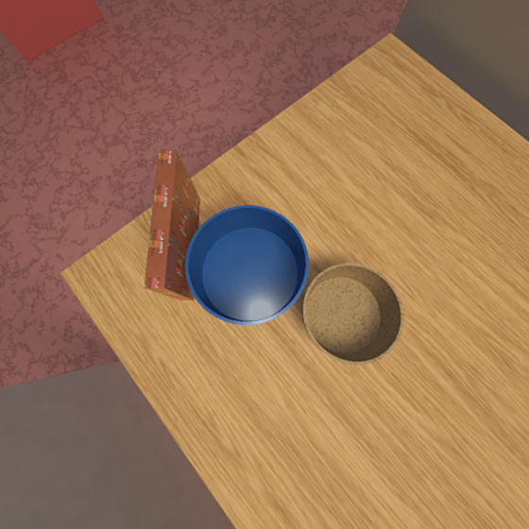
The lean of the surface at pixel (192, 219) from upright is 0 degrees.
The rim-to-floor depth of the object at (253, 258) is 6 centimetres.
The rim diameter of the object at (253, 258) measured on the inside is 14 centimetres.
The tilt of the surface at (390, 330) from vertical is 7 degrees.
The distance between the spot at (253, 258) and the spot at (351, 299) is 15 centimetres.
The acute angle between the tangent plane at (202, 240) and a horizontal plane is 88 degrees.
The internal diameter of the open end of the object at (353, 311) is 11 centimetres.
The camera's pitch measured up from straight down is 14 degrees.
